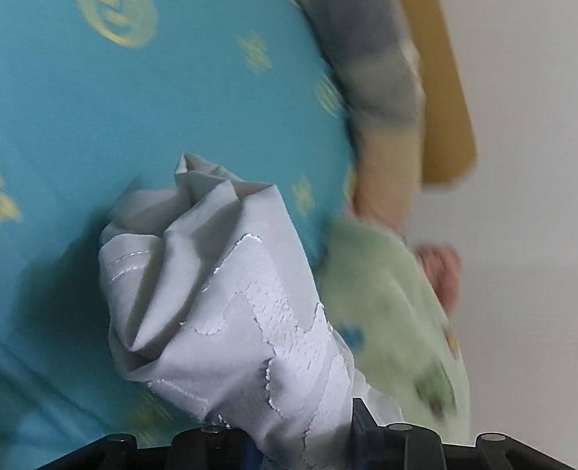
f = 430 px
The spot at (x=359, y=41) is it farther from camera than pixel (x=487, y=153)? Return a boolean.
false
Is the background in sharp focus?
No, the background is blurry.
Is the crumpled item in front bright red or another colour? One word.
White
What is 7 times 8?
It's 56
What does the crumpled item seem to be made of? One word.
Fabric
